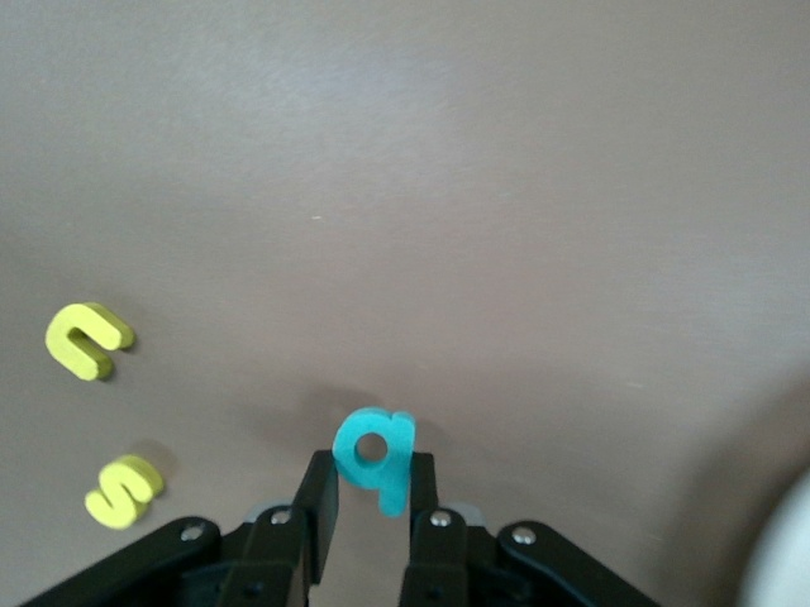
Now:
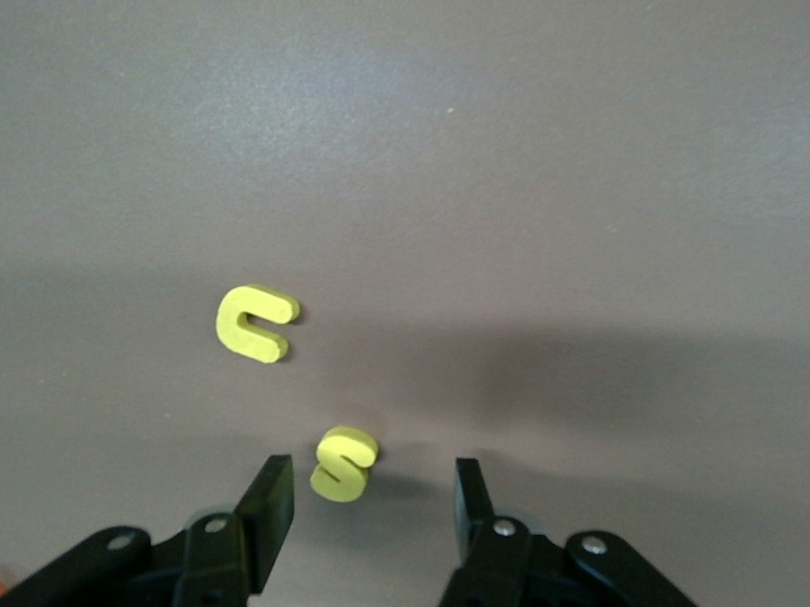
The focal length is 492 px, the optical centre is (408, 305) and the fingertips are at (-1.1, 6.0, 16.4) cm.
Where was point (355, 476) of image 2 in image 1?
[128, 506]
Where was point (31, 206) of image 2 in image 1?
out of view
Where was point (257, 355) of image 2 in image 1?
[75, 370]
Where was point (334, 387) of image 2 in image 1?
[140, 418]
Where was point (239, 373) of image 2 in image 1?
[54, 381]
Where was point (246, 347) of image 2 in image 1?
[68, 359]
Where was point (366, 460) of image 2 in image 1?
[142, 495]
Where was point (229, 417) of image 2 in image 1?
[34, 417]
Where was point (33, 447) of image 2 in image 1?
out of view
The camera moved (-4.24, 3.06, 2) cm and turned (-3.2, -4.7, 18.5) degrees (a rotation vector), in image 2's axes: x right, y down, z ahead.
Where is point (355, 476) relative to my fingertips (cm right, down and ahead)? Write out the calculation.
In image 1: (128, 506)
Lens distortion: small
Without the rotation = (128, 506) rotated by (3.2, 4.7, -18.5) degrees = (253, 535)
Shift in x = 253 − 355 = -102 px
Pixels from centre = 253 − 408 = -155 px
Depth = (focal length × move right − pixels from centre × move ahead) ÷ shift = (492 × (-4.24) − (-155) × 2) ÷ (-102) = (-2086.08 − (-310)) ÷ (-102) = -1776.08 ÷ (-102) = 17.4 cm
Right of the camera = (x − centre x) × depth ÷ focal length = (355 − 408) × 17.4 ÷ 492 = -1.9 cm
Down from the camera = (y − centre y) × depth ÷ focal length = (476 − 305) × 17.4 ÷ 492 = 6.0 cm
Offset = (right, down, depth) − fingertips = (-1.9, 6.0, 17.4) − (-1.1, 6.0, 16.4) = (-0.8, 0.0, 1.0) cm
Is that point where the fingertips would close? maybe
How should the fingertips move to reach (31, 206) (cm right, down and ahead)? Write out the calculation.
In image 1: out of view, so can't triangulate
Depth by eye ≈ 17.2 cm
Right of the camera ≈ -13.4 cm
Down from the camera ≈ -3.5 cm
Offset = (right, down, depth) − fingertips = (-13.4, -3.5, 17.2) − (-1.1, 6.0, 16.4) = (-12.3, -9.5, 0.8) cm
Is that point where the fingertips would close? no
